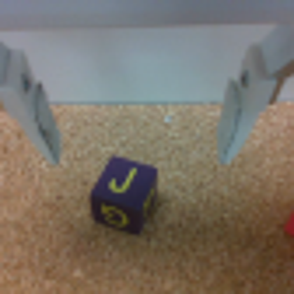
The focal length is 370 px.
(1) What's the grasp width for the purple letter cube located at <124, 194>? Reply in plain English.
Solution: About 37 millimeters across.
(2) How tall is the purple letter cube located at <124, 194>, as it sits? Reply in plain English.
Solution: I'd say 36 millimeters.
